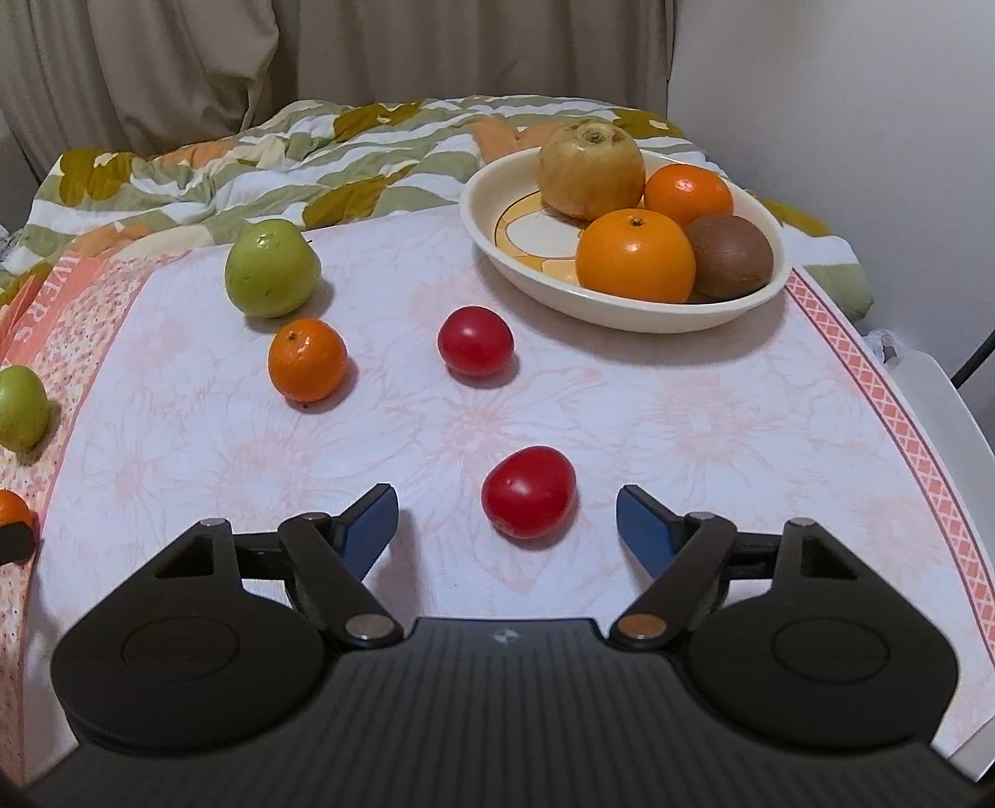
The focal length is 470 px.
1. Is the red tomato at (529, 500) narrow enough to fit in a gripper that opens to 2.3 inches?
yes
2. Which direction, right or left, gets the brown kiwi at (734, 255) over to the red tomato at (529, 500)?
left
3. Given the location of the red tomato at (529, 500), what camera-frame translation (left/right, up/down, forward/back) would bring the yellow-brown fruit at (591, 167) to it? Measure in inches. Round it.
left 2, down 7, back 4
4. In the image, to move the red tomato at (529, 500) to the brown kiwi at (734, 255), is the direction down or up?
up
